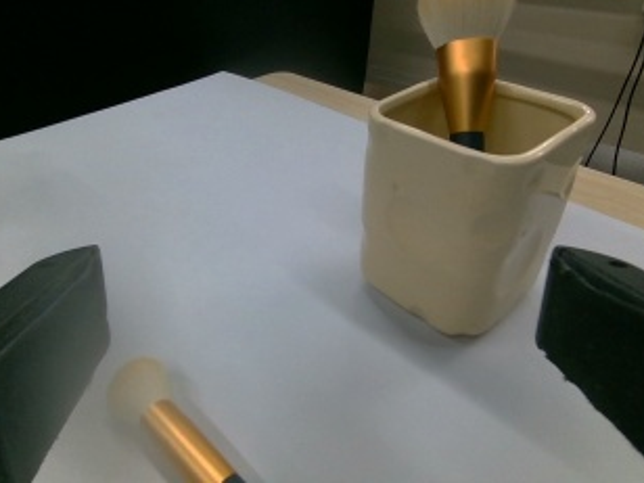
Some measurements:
Of the gold ferrule located at (x=469, y=55) and the cream square cup located at (x=463, y=205), the one farther from the camera is the gold ferrule.
Along its longest axis, the gold ferrule located at (x=469, y=55) measures 1.8 inches.
The depth of the makeup brush located at (x=465, y=7) is 8.6 inches.
The gold ferrule located at (x=469, y=55) lies at a distance from the cream square cup located at (x=463, y=205) of about 3.3 inches.
To grasp the gold ferrule located at (x=469, y=55), the gripper must open about 1.0 inches.
